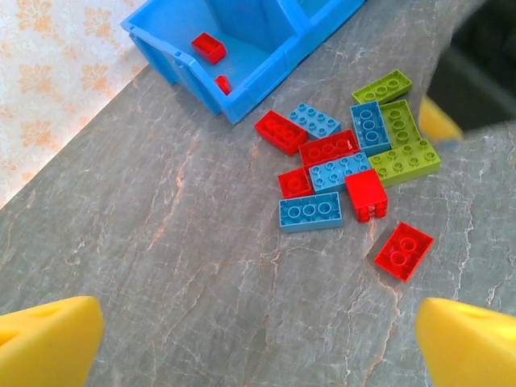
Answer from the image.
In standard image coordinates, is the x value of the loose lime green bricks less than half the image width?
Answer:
No.
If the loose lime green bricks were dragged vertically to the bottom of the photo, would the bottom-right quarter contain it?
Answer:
Yes.
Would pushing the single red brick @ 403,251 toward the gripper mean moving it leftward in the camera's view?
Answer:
Yes.
